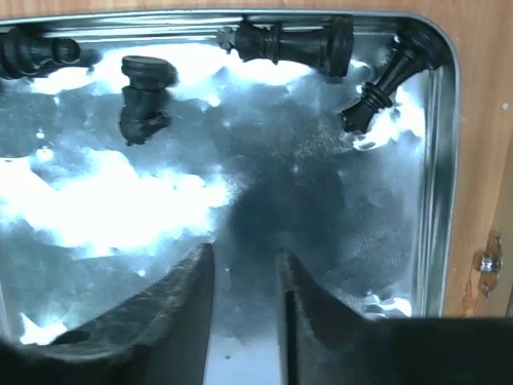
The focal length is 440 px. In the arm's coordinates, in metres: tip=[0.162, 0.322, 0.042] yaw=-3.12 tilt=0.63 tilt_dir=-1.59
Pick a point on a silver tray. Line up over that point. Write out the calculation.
Silver tray: at (79, 209)
Going straight down, the gripper lands at: (245, 232)
Error right in the image ≈ -0.066 m
Error up in the image ≈ 0.009 m
Image right, in the arm's axes = (cos(yaw), sin(yaw)) = (cos(-3.12), sin(-3.12)) = (-1.000, -0.022)
Image up, in the arm's axes = (-sin(yaw), cos(yaw)) = (0.022, -1.000)
Move = error right · image right + error up · image up = -0.066 · (-1.000, -0.022) + 0.009 · (0.022, -1.000) = (0.066, -0.008) m
Target = tip + move = (0.162, 0.322) + (0.066, -0.008) = (0.228, 0.314) m
Length of the move = √(0.066² + (-0.008)²) = 0.066 m
Already lined up (within 0.02 m)? 0.066 ≥ 0.02, so no
